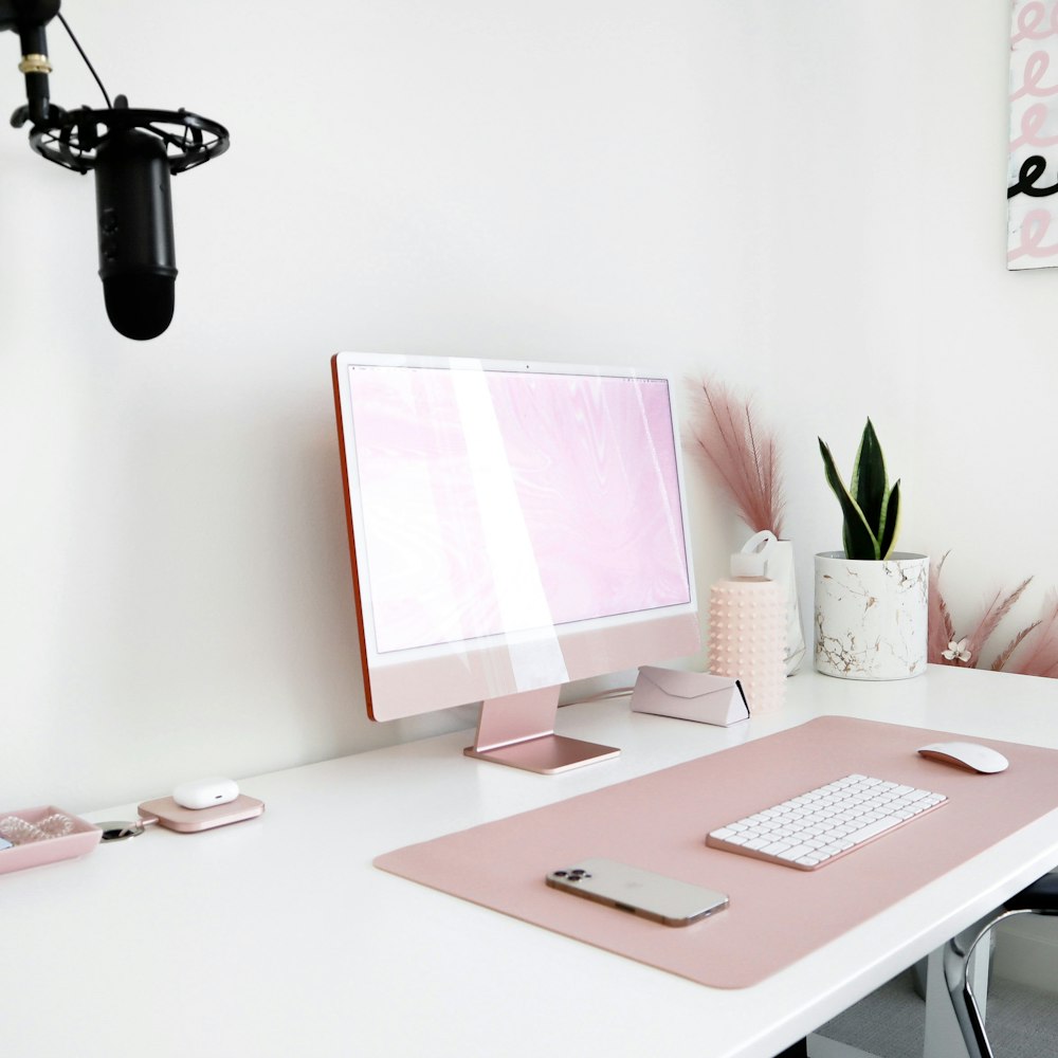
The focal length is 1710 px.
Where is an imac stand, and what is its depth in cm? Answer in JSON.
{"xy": [531, 735], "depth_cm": 190.6}
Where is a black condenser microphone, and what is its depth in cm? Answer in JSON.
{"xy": [135, 232], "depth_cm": 151.4}
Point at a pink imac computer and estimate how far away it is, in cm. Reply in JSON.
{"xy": [510, 540], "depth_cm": 183.2}
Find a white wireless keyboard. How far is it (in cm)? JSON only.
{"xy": [824, 822], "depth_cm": 157.8}
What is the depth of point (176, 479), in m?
1.749
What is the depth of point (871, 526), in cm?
234.0
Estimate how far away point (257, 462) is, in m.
1.818
